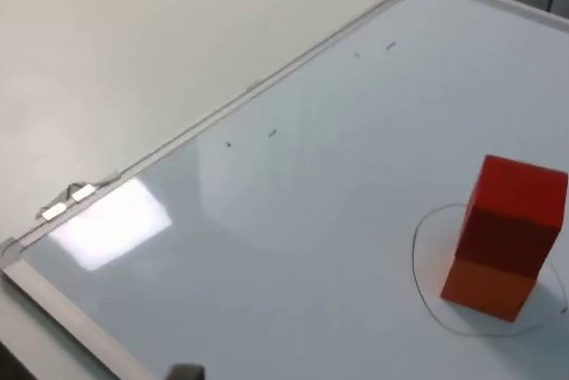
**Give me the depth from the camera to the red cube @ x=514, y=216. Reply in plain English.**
The distance from the camera to the red cube @ x=514, y=216 is 38.8 centimetres.

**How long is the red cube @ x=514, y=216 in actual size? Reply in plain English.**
A ruler laid along the red cube @ x=514, y=216 would read about 10.5 centimetres.

